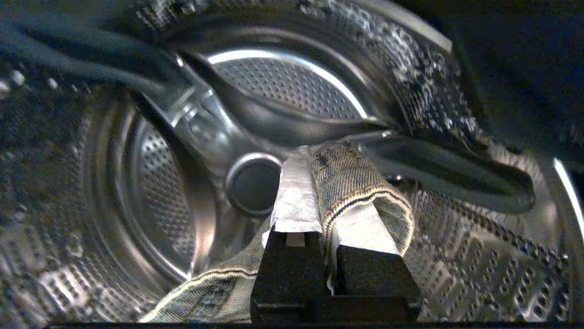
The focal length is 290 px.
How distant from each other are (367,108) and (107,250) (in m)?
0.517

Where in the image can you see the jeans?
(356, 178)

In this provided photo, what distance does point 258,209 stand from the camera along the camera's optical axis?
0.497 meters

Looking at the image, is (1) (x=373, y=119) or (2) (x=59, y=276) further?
(1) (x=373, y=119)

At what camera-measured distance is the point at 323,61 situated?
0.533m

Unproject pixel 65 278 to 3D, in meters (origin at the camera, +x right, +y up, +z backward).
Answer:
(-0.314, -0.157, -0.400)

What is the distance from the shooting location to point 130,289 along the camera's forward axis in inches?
19.11

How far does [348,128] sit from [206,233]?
0.345m

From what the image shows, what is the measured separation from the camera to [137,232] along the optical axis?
0.519 metres

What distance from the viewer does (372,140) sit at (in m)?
0.581

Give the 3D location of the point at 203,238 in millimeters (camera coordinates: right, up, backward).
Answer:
(-174, -141, -565)

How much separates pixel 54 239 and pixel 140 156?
0.179 meters

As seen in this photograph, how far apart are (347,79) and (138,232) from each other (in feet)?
1.551

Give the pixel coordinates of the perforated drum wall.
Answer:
(283, 82)

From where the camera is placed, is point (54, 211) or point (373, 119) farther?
point (373, 119)

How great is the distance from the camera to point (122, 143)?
19.89 inches

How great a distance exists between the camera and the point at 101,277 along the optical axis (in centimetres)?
45.0

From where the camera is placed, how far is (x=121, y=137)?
0.501 meters
